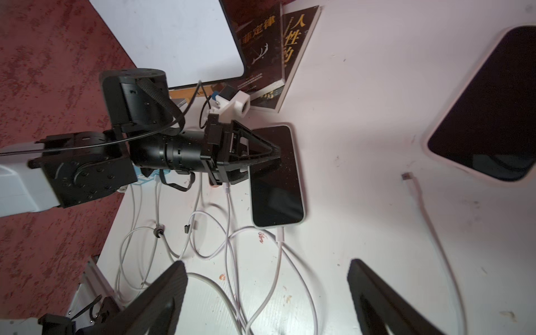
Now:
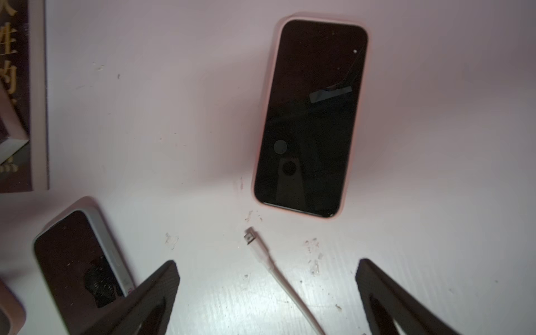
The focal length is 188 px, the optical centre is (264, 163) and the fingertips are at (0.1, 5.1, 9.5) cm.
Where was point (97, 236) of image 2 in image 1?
[292, 141]
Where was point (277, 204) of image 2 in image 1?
[447, 158]
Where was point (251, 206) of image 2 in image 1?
[416, 157]
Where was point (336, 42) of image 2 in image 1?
out of view
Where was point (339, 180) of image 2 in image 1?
out of view
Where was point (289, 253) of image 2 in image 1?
[440, 206]
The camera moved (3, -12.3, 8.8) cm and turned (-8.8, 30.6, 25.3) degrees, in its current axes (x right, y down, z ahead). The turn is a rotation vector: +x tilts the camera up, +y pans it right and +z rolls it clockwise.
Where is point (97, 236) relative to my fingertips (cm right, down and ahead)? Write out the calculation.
Match in image 1: (292, 141)
Lens distortion: small
Corrected for the turn = (292, 141) rotated by (8.8, -30.6, -25.3) degrees = (169, 121)
Shift in y = 121 - 236 = -115 px
Pixels from centre = 121 - 163 = -42 px
Depth = (focal length * move down - pixels from centre * move ahead) / shift = (188 * (-12.3) - (-42) * 8.8) / (-115) = (-2312.4 - (-369.6)) / (-115) = -1942.8 / (-115) = 16.9 cm
Right of the camera ~ -15.1 cm
Down from the camera ~ 6.1 cm
From the fingertips = (right, down, depth) - fingertips = (-15.1, 6.1, 16.9) - (0.1, 5.1, 9.5) = (-15.2, 1.0, 7.4) cm
Between the fingers? no
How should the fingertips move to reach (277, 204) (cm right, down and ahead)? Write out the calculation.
Match in image 1: (447, 158)
Lens distortion: small
Corrected for the turn = (447, 158) rotated by (8.8, -30.6, -25.3) degrees = (296, 92)
Shift in y = 92 - 204 = -112 px
Pixels from centre = 92 - 163 = -71 px
Depth = (focal length * move down - pixels from centre * move ahead) / shift = (188 * (-12.3) - (-71) * 8.8) / (-112) = (-2312.4 - (-624.8)) / (-112) = -1687.6 / (-112) = 15.1 cm
Right of the camera ~ 1.0 cm
Down from the camera ~ 3.0 cm
From the fingertips = (right, down, depth) - fingertips = (1.0, 3.0, 15.1) - (0.1, 5.1, 9.5) = (0.9, -2.1, 5.6) cm
Between the fingers? no
